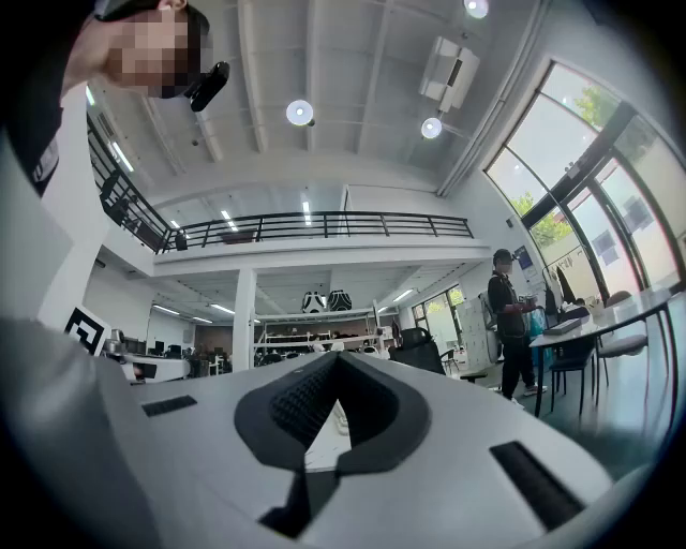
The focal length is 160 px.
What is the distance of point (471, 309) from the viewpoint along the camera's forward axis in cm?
343.8

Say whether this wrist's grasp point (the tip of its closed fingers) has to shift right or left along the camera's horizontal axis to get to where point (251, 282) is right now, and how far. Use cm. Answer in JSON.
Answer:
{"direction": "left", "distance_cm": 144.7}

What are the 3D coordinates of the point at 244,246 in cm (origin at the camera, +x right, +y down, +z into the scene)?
(-165.4, -45.6, 252.2)

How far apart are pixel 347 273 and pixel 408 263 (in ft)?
4.278

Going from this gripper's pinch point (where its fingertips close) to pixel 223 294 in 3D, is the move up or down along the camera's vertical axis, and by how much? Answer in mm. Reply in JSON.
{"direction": "down", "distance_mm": 566}

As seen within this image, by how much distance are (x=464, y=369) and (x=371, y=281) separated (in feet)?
12.337

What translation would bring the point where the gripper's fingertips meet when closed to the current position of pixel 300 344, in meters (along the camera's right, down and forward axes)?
(-0.581, 0.986, 2.079)

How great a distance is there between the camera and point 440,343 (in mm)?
5129

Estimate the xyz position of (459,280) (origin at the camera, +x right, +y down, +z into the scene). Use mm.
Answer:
(3488, 229, 4181)

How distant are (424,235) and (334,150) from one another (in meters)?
3.713

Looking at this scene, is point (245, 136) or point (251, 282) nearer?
point (251, 282)

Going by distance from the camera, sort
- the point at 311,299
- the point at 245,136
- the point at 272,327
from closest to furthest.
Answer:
1. the point at 311,299
2. the point at 245,136
3. the point at 272,327

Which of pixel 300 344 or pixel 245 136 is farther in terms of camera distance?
pixel 245 136

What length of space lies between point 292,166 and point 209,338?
7.558m

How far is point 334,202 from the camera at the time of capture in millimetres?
5831

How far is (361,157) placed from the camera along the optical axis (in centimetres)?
432.9

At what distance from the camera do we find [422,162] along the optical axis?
13.911 ft

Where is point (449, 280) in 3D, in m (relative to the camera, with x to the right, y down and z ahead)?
(3.299, 0.236, 4.407)

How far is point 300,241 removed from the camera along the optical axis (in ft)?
8.680

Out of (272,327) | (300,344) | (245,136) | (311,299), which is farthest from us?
(272,327)

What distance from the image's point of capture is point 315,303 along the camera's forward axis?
2.555m

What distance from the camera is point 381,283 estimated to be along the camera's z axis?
4.280 metres

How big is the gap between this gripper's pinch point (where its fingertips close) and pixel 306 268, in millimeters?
2638

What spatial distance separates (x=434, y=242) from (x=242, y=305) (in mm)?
3589

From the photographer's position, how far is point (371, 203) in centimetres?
378.6

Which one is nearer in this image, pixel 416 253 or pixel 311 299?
pixel 311 299

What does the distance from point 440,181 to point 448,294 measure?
146.87 inches
